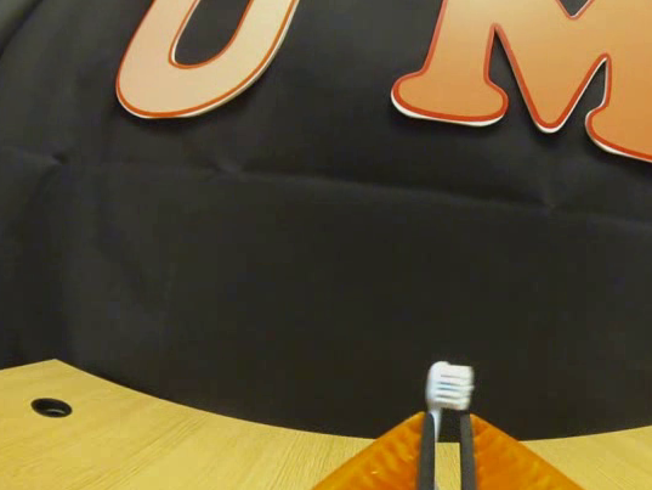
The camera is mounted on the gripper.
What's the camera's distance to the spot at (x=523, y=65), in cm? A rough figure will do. 37 centimeters
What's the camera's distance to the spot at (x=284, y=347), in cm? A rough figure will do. 43 centimeters
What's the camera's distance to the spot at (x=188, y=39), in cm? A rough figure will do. 45 centimeters
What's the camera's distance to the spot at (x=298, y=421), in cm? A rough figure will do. 44 centimeters
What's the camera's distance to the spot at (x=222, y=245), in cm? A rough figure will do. 45 centimeters
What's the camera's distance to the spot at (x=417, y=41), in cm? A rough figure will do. 40 centimeters
